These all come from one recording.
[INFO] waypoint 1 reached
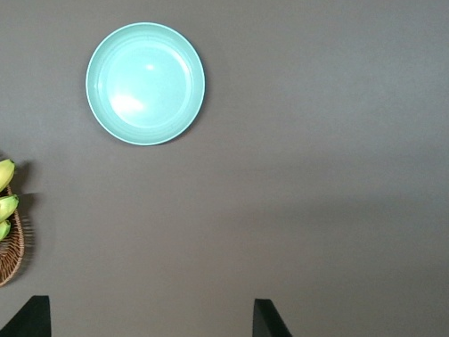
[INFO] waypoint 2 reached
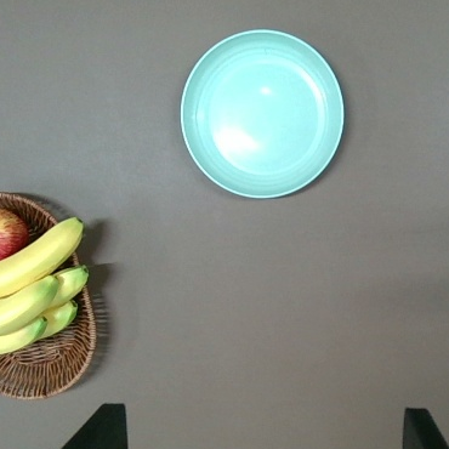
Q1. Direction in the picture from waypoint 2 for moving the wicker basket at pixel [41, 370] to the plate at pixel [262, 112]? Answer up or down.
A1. Up

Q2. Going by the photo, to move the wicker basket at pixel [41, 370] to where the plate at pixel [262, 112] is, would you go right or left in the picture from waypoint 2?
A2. Right

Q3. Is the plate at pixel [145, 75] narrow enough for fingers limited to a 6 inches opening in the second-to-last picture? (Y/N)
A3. N

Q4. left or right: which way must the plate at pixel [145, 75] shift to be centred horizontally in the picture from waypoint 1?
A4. Right

